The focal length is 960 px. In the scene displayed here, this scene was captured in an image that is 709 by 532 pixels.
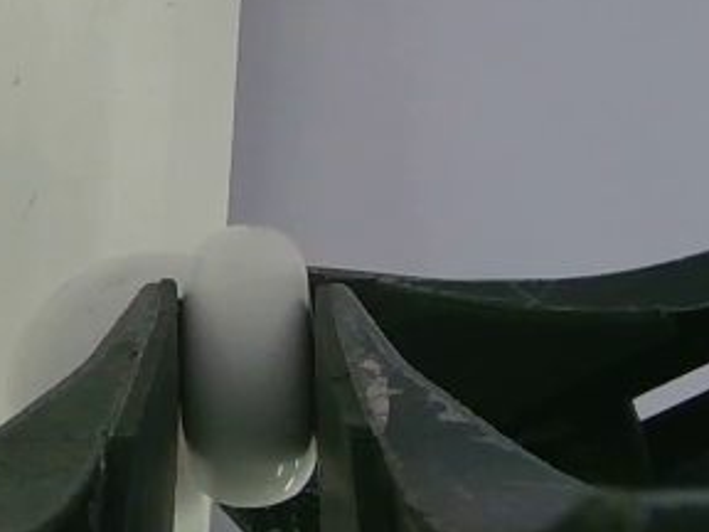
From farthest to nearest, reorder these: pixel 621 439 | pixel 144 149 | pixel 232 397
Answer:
pixel 144 149 > pixel 621 439 > pixel 232 397

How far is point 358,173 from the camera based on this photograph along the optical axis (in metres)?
0.845

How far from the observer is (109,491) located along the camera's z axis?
7.8 cm

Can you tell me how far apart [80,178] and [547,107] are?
46.6 cm

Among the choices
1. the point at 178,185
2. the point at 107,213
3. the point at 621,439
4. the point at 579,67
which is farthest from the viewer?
the point at 579,67

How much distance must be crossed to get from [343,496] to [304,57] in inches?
30.68

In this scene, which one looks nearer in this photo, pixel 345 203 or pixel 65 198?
pixel 65 198

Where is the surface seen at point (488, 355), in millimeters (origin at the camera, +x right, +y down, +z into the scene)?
(29, 19, 217)

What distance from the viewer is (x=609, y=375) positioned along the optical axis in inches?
8.67

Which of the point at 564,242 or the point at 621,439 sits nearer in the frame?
the point at 621,439

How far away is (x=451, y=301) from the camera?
0.686 feet

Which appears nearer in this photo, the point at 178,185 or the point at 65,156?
the point at 65,156

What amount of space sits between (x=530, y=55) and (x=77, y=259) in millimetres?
482

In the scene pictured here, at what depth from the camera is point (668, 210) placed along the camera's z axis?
812 millimetres

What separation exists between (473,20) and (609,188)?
18.3 cm

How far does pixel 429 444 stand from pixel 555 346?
0.132 metres

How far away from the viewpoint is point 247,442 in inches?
5.45

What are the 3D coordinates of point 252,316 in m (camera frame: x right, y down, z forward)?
(-0.015, 0.007, 0.140)

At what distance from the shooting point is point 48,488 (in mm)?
75

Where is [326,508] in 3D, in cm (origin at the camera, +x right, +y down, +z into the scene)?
(-0.4, 3.1, 12.8)

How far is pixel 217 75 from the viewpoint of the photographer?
28.65 inches

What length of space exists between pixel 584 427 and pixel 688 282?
4.0 centimetres

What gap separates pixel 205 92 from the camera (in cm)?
69.9
